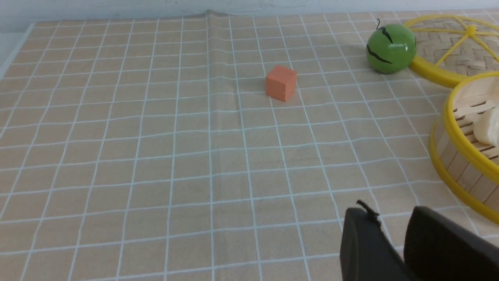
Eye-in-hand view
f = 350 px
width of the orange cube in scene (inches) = 1.9
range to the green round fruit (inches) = 21.1
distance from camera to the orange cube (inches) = 19.9
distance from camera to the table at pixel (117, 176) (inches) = 17.3
